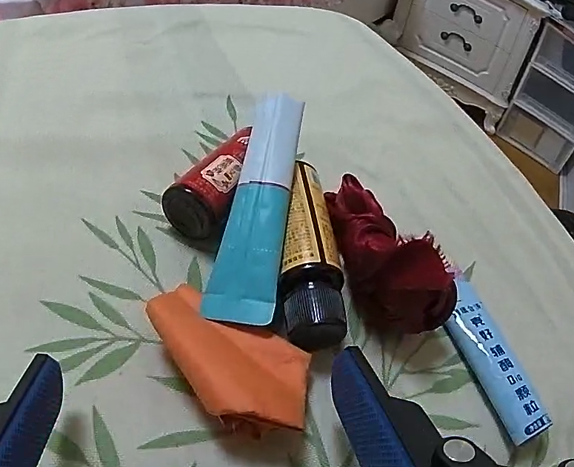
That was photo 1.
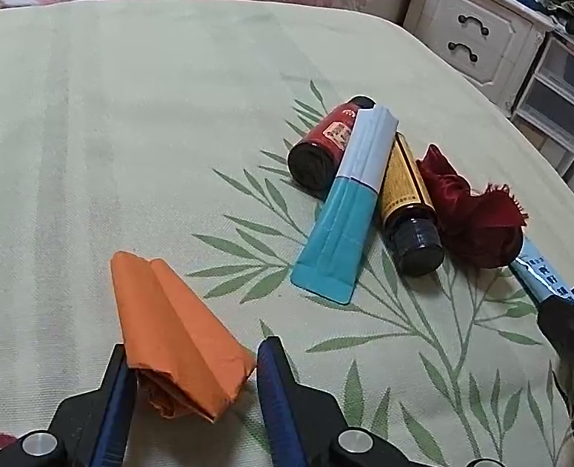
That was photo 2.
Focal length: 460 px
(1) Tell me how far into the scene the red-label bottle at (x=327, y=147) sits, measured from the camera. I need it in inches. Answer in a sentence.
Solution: That's 7.4in.
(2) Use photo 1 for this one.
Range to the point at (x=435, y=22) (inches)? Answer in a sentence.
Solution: It's 57.7in away.
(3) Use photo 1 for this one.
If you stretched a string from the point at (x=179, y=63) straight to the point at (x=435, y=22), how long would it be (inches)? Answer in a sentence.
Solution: It's about 59.4in.
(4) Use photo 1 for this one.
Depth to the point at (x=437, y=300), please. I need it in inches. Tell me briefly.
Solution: 5.6in from the camera.
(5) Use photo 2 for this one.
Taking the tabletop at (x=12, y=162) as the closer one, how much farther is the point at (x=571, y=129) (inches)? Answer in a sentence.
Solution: My estimate is 52.0in.
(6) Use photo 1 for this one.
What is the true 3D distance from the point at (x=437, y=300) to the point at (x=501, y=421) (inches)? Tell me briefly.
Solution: Roughly 2.1in.
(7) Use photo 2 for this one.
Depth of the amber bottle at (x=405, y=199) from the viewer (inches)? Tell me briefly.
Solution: Around 7.1in.
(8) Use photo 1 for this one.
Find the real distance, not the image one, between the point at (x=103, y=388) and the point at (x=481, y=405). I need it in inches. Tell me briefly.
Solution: Estimated: 5.1in.
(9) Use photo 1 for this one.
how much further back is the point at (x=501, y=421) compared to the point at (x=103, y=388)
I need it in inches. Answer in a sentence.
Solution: I'd say 0.8in.
